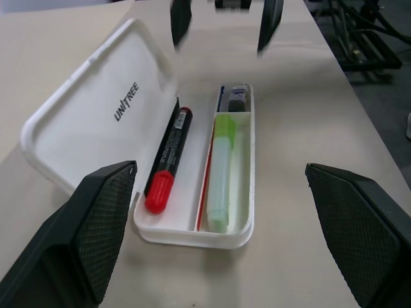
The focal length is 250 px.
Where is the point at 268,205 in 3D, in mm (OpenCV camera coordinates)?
(49, 39, 193)

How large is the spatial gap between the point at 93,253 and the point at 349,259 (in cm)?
7.1

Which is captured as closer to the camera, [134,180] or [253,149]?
[134,180]

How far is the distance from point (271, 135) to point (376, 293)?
188mm

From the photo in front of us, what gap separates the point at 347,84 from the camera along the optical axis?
295 mm

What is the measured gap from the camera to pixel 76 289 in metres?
0.062

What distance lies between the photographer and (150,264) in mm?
175

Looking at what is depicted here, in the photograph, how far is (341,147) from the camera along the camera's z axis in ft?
0.737

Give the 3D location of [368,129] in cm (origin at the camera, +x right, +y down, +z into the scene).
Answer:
(15.5, -2.4, 23.8)

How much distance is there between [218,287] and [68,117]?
0.458 ft

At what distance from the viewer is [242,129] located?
0.819 feet

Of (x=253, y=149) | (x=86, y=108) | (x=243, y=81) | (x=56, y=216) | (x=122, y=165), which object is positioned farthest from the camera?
(x=243, y=81)

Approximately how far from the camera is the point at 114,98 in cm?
18.6

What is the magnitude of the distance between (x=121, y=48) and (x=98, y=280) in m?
0.179

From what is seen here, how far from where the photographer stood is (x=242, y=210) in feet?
0.630

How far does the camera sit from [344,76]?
308mm

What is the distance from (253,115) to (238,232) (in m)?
0.132

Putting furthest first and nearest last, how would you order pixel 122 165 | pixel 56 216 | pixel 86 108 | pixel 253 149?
pixel 253 149 > pixel 86 108 > pixel 122 165 > pixel 56 216

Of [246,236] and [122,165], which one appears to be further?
[246,236]

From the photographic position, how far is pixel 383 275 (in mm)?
61

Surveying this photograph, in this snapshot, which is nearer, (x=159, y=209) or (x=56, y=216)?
(x=56, y=216)

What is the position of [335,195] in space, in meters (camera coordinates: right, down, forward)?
(0.042, 0.013, 0.080)
